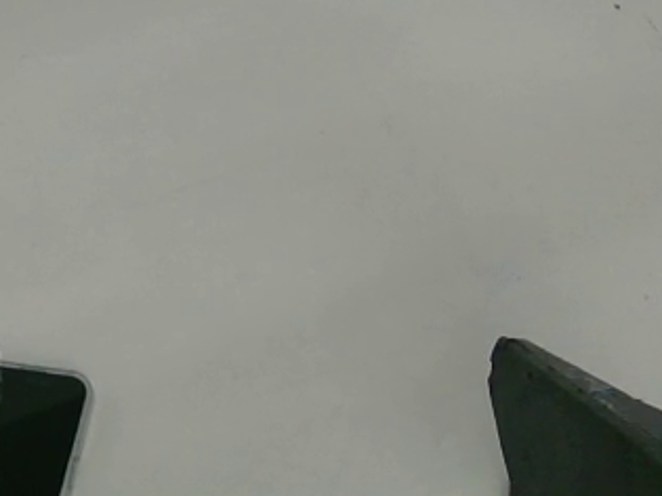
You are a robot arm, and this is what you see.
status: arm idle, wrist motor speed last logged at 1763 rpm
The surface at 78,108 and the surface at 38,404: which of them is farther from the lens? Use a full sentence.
Of the surface at 78,108 and the surface at 38,404, the more remote from the camera is the surface at 78,108.
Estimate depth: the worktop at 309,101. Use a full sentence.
The distance between the lens and the worktop at 309,101 is 59.2 cm.
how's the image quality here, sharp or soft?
A bit soft and grainy
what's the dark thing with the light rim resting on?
The pale grey surface
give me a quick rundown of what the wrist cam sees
Mostly a plain, pale grey surface with a few faint specks. A dark, rounded-corner object with a light rim is cut off at the bottom left, and a dark wedge-shaped piece, probably part of the gripper, pokes in at the bottom right.
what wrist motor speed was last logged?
1763 rpm
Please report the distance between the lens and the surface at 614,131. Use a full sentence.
The surface at 614,131 is at a depth of 58.9 cm.
